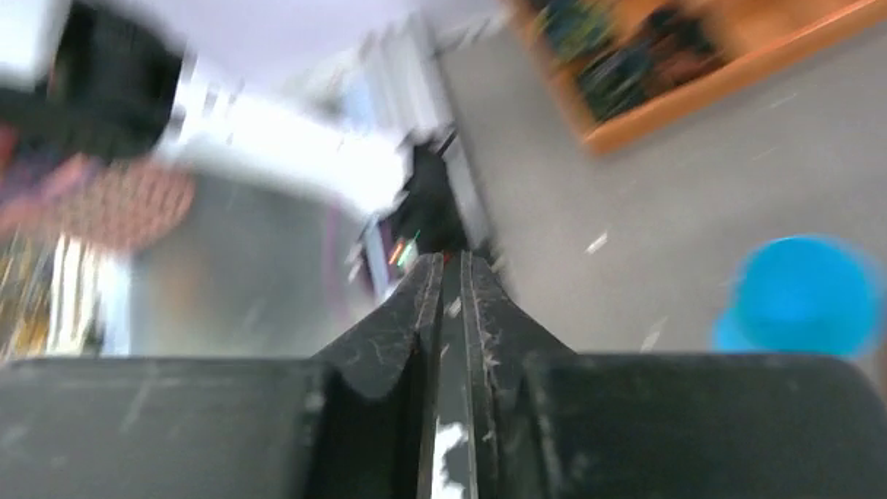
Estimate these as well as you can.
**Question:** How far away from the viewer does the blue bowl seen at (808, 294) sit?
**Answer:** Approximately 41.4cm.

**Question:** Operator check: the blue bowl left or right of TCP?
**Answer:** It's right for the blue bowl.

